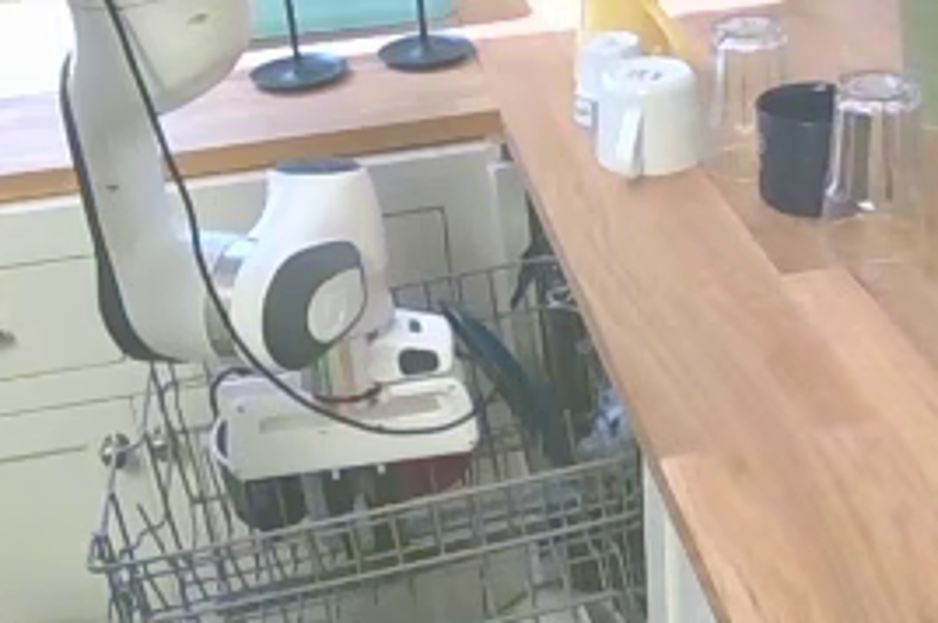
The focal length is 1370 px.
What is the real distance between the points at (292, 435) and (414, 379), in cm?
10.9
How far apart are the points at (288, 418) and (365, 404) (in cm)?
6.1
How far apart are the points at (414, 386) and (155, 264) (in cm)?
22.8
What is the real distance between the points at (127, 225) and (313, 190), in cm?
13.1
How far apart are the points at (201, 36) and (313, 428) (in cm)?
38.6
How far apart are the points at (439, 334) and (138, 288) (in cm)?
24.0
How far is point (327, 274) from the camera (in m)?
0.952
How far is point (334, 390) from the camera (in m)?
1.049
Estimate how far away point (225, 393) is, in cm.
108.2
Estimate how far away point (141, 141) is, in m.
0.937
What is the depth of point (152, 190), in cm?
96.4
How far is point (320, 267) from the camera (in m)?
0.950
